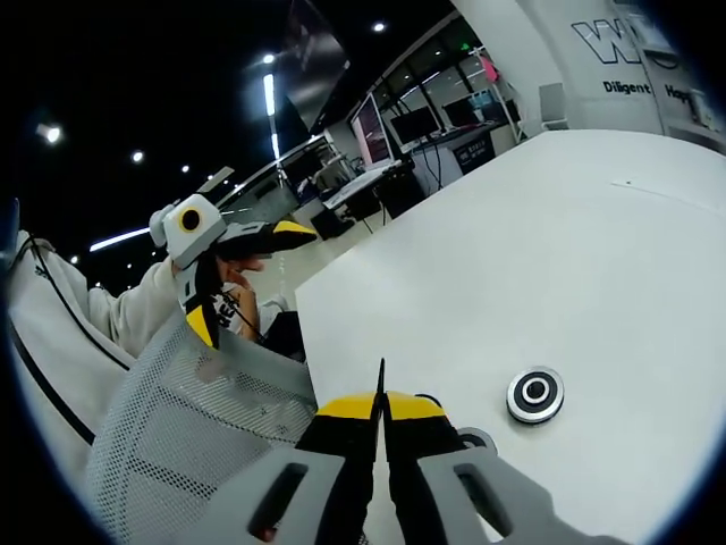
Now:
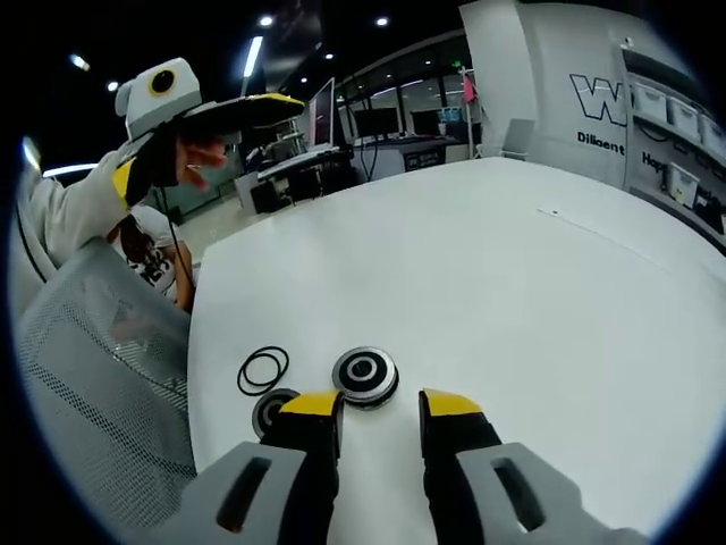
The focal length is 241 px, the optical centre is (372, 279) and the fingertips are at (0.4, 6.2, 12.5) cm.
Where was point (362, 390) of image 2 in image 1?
[536, 411]
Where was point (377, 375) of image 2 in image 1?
[549, 396]
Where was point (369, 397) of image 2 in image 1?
[543, 415]
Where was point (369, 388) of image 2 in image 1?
[541, 409]
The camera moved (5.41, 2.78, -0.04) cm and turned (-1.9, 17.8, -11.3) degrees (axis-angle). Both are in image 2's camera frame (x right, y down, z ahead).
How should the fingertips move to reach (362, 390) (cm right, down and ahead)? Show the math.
In image 1: (536, 411)
Lens distortion: too large to triangulate
Estimated depth ≈ 13.4 cm
Right of the camera ≈ -0.6 cm
Down from the camera ≈ 6.6 cm
From the fingertips = (right, down, depth) − fingertips = (-0.6, 6.6, 13.4) − (0.4, 6.2, 12.5) = (-1.0, 0.4, 0.9) cm
Is that point where the fingertips would close? maybe
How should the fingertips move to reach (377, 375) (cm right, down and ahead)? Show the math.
In image 1: (549, 396)
Lens distortion: too large to triangulate
Estimated depth ≈ 14.0 cm
Right of the camera ≈ 0.3 cm
Down from the camera ≈ 5.9 cm
From the fingertips = (right, down, depth) − fingertips = (0.3, 5.9, 14.0) − (0.4, 6.2, 12.5) = (-0.1, -0.3, 1.5) cm
Is that point where the fingertips would close? maybe
